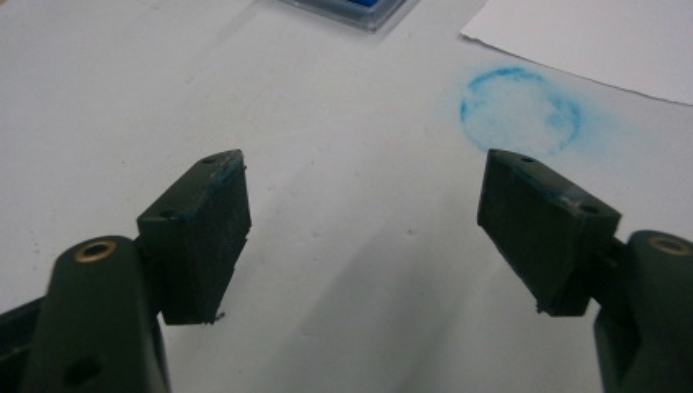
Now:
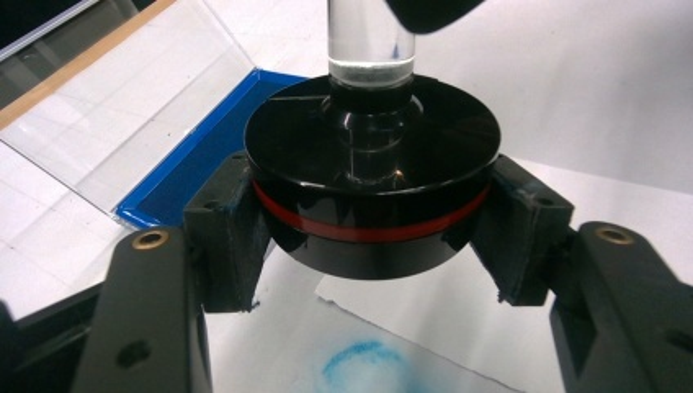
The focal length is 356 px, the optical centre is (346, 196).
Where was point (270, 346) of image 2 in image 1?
[417, 69]
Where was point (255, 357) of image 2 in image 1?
[403, 76]
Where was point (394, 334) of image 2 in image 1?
[537, 63]
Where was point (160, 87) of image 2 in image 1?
out of view
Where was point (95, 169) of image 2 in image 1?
out of view
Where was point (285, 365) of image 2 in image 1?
[432, 81]
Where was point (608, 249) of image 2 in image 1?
on the gripper
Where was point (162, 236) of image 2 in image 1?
on the gripper
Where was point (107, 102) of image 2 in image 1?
out of view
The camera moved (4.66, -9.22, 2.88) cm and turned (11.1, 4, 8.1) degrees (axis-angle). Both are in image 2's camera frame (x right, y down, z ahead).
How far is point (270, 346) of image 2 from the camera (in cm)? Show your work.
Same point in image 1: (417, 69)
Lens distortion: small
Corrected for the turn = (417, 69) rotated by (-11.1, -4, -8.1) degrees = (376, 137)
Shift in y = 137 - 346 = -209 px
Pixels from centre = 137 - 196 = -59 px
Depth = (focal length * move down - pixels from centre * move ahead) / shift = (356 * (-9.22) - (-59) * 2.88) / (-209) = (-3282.32 - (-169.92)) / (-209) = -3112.4 / (-209) = 14.9 cm
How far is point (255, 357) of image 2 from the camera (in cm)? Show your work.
Same point in image 1: (403, 76)
Lens distortion: small
Corrected for the turn = (403, 76) rotated by (-11.1, -4, -8.1) degrees = (364, 145)
Shift in y = 145 - 357 = -212 px
Pixels from centre = 145 - 196 = -51 px
Depth = (focal length * move down - pixels from centre * move ahead) / shift = (356 * (-9.22) - (-51) * 2.88) / (-212) = (-3282.32 - (-146.88)) / (-212) = -3135.44 / (-212) = 14.8 cm
